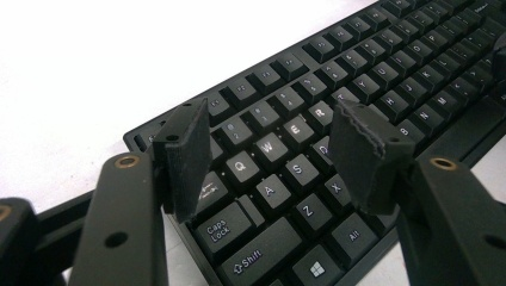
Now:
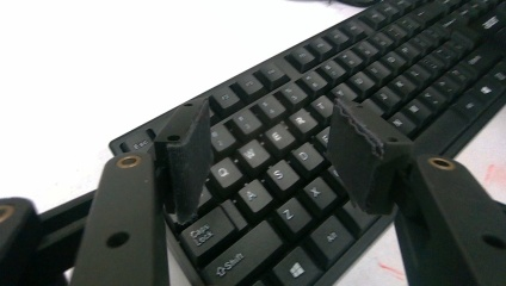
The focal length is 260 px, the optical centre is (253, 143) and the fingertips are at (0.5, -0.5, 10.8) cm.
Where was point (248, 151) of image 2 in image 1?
[266, 145]
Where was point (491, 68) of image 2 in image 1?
out of view
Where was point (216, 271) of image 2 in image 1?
[233, 268]
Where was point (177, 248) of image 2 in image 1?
[192, 244]
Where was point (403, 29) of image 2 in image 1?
[430, 15]
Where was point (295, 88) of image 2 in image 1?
[314, 79]
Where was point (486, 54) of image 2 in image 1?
out of view
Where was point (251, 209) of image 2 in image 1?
[269, 204]
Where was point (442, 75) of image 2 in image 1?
[472, 65]
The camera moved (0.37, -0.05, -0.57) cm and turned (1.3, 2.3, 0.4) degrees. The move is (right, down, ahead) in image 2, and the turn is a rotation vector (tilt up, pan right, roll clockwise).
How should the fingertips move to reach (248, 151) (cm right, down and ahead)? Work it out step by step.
Same point in image 1: (266, 145)
Lens distortion: small
Without the rotation = (266, 145) rotated by (-1.3, -2.3, -0.4) degrees = (256, 151)
Parallax in x = 256 - 248 = 8 px, too small to triangulate
Depth: about 14.3 cm
Right of the camera = (x - centre x) * depth / focal length = (248 - 253) * 14.3 / 260 = -0.3 cm
Down from the camera = (y - centre y) * depth / focal length = (151 - 143) * 14.3 / 260 = 0.4 cm
Offset = (right, down, depth) - fingertips = (-0.3, 0.4, 14.3) - (0.5, -0.5, 10.8) = (-0.8, 0.9, 3.5) cm
Between the fingers? no
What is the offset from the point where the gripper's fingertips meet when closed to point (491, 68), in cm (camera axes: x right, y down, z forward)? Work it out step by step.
Same point in image 1: out of view, so can't triangulate
Depth: about 20.1 cm
Right of the camera: about 18.6 cm
Down from the camera: about -5.8 cm
Offset = (right, down, depth) - fingertips = (18.6, -5.8, 20.1) - (0.5, -0.5, 10.8) = (18.1, -5.3, 9.3) cm
Between the fingers? no
